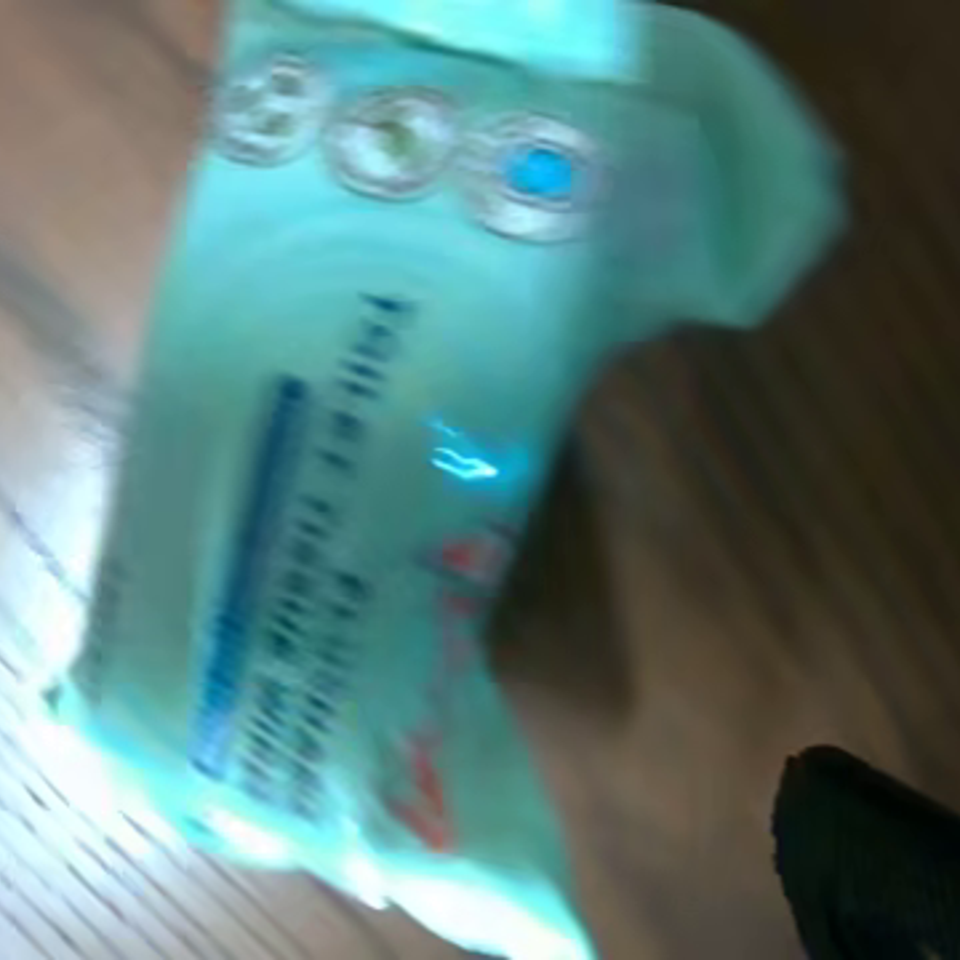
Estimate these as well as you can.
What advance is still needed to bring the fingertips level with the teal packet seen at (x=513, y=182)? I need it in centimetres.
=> 1.7 centimetres
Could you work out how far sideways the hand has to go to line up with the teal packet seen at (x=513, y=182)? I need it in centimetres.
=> Right by 1.5 centimetres
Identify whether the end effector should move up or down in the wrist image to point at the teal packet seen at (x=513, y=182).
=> Up
